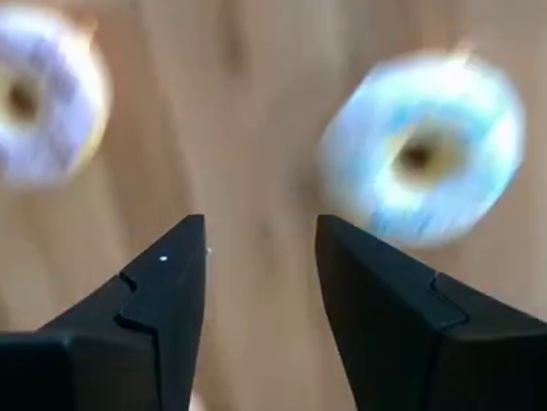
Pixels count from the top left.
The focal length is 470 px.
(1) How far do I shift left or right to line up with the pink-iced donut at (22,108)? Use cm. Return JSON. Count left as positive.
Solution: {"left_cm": 10.6}
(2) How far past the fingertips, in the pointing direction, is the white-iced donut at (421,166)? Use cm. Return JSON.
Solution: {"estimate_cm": 9.3}
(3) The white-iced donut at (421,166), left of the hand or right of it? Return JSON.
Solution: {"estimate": "right"}
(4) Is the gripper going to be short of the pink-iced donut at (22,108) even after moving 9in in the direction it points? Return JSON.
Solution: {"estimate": false}
